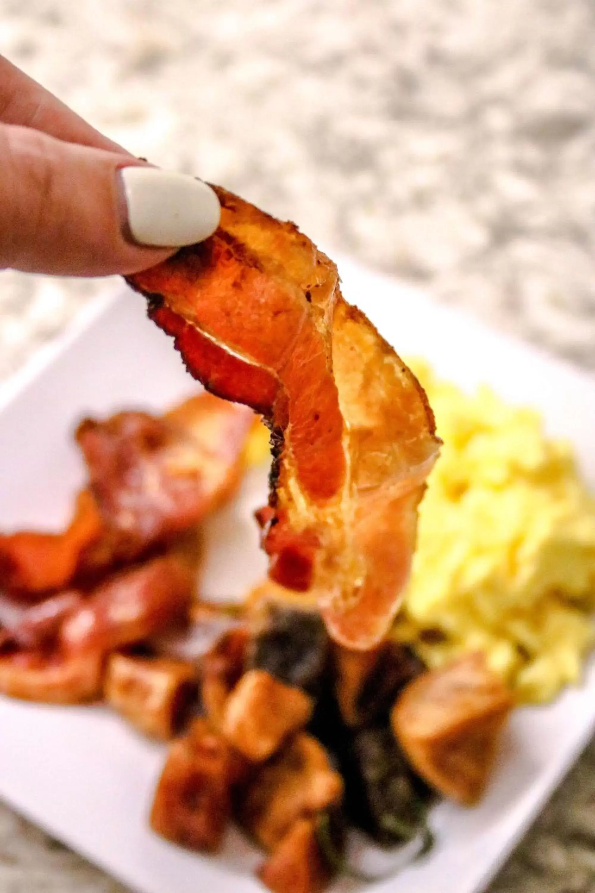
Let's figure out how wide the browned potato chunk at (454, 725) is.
29 mm
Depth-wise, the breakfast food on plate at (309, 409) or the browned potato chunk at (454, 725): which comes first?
The breakfast food on plate
